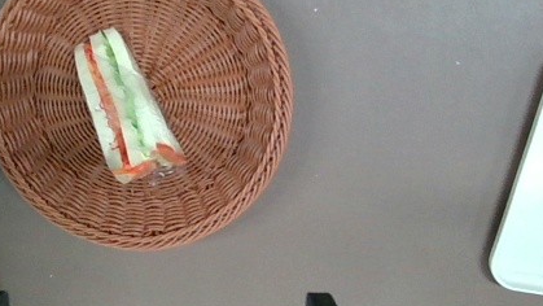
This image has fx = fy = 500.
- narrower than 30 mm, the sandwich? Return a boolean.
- False
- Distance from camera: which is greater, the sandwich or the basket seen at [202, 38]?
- The basket
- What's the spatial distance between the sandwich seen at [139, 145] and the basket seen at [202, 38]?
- 140 mm
